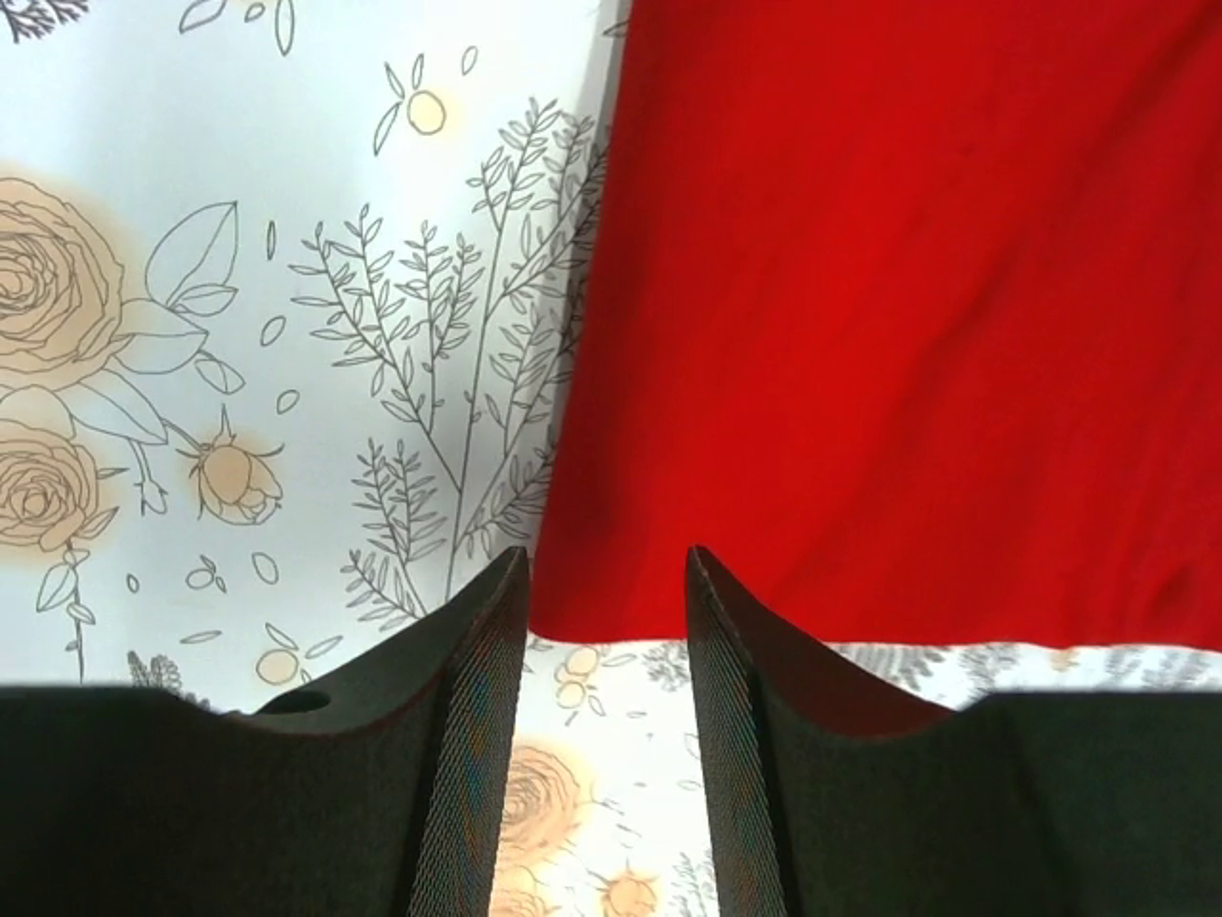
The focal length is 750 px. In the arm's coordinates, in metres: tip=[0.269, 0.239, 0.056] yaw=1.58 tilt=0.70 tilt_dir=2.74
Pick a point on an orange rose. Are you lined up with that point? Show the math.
Orange rose: pixel (62, 276)
Spot straight below the gripper: (553, 507)
Error right in the image ≈ -0.098 m
Error up in the image ≈ 0.056 m
Image right, in the arm's axes = (cos(yaw), sin(yaw)) = (cos(1.58), sin(1.58)) = (-0.009, 1.000)
Image up, in the arm's axes = (-sin(yaw), cos(yaw)) = (-1.000, -0.009)
Move = error right × image right + error up × image up = -0.098 × (-0.009, 1.000) + 0.056 × (-1.000, -0.009) = (-0.055, -0.099) m
Goal = tip + move = (0.269, 0.239) + (-0.055, -0.099) = (0.214, 0.140) m
Length of the move = √((-0.055)² + (-0.099)²) = 0.113 m
Lined up (within 0.02 m)? 0.113 ≥ 0.02, so no
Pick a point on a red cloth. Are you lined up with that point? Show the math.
Red cloth: pixel (902, 354)
Spot straight below the gripper: (553, 507)
Error right in the image ≈ 0.090 m
Error up in the image ≈ 0.037 m
Image right, in the arm's axes = (cos(yaw), sin(yaw)) = (cos(1.58), sin(1.58)) = (-0.009, 1.000)
Image up, in the arm's axes = (-sin(yaw), cos(yaw)) = (-1.000, -0.009)
Move = error right × image right + error up × image up = 0.090 × (-0.009, 1.000) + 0.037 × (-1.000, -0.009) = (-0.038, 0.090) m
Goal = tip + move = (0.269, 0.239) + (-0.038, 0.090) = (0.231, 0.329) m
Length of the move = √((-0.038)² + 0.090²) = 0.098 m
Lined up (within 0.02 m)? 0.098 ≥ 0.02, so no
